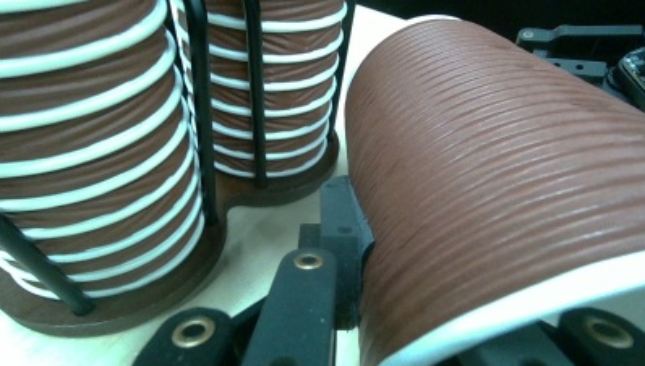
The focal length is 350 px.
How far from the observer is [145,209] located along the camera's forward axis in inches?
5.19

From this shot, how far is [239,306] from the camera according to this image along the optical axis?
16.6 cm

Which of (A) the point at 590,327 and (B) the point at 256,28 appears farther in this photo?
(B) the point at 256,28

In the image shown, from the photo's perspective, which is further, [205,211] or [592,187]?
[205,211]

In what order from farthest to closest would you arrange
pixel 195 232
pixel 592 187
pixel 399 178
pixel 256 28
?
1. pixel 195 232
2. pixel 256 28
3. pixel 399 178
4. pixel 592 187

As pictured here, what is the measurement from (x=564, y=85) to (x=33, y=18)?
0.397 feet

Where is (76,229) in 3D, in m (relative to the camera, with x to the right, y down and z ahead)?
(-0.082, 0.015, 0.117)

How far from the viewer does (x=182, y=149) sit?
14.2 cm

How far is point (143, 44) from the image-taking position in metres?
0.11

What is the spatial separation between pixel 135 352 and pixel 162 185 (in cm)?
7.3

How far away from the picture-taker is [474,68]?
90mm

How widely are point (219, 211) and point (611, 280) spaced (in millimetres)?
171

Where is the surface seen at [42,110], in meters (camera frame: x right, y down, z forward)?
(-0.072, -0.019, 0.091)

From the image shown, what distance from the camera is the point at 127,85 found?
0.10 meters

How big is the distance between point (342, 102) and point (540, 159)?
10.15 inches

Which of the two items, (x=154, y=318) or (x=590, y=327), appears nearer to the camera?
(x=590, y=327)

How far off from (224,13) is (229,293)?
0.13 metres

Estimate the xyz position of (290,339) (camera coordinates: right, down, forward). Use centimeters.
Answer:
(-0.5, 2.4, 5.5)

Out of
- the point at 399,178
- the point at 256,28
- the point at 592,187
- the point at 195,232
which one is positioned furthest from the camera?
the point at 195,232

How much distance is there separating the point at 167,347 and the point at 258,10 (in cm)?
12.6

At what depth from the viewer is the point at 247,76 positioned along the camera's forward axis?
0.17 m

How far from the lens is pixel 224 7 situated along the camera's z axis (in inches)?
5.77

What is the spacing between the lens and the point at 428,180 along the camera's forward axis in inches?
2.88
